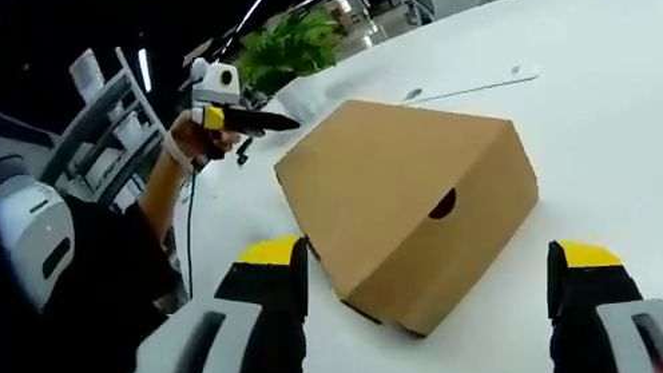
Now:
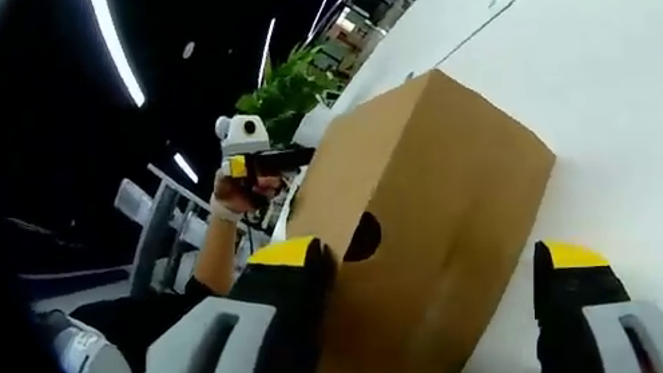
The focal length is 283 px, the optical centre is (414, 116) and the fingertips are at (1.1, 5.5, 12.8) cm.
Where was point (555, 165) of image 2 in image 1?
[537, 204]
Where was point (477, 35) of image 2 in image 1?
[495, 88]
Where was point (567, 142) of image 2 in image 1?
[558, 189]
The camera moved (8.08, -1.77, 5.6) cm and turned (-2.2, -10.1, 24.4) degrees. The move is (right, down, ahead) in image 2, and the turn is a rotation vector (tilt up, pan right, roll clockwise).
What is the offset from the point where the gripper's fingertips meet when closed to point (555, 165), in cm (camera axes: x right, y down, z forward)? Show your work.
In image 1: (537, 204)
Lens distortion: too large to triangulate
Depth by eye ≈ 14.5 cm
Right of the camera ≈ 8.0 cm
Down from the camera ≈ 2.8 cm
From the fingertips = (right, down, depth) − fingertips = (8.0, 2.8, 14.5) − (1.1, 5.5, 12.8) = (6.9, -2.7, 1.7) cm
Between the fingers? no
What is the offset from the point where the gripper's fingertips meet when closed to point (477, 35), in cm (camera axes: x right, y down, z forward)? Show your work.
In image 1: (495, 88)
Lens distortion: small
Corrected for the turn = (495, 88) rotated by (2.2, 10.1, -24.4) degrees = (528, 31)
Shift in x = 528 − 477 = 51 px
Pixels from centre = 528 − 414 = 114 px
Depth = (focal length × move right − pixels from centre × move ahead) ÷ shift = (283 × 8.08 − 114 × 5.6) ÷ 51 = (2286.64 − 638.4) ÷ 51 = 1648.24 ÷ 51 = 32.3 cm
Right of the camera ≈ 7.6 cm
Down from the camera ≈ -9.8 cm
From the fingertips = (right, down, depth) − fingertips = (7.6, -9.8, 32.3) − (1.1, 5.5, 12.8) = (6.5, -15.3, 19.5) cm
Between the fingers? no
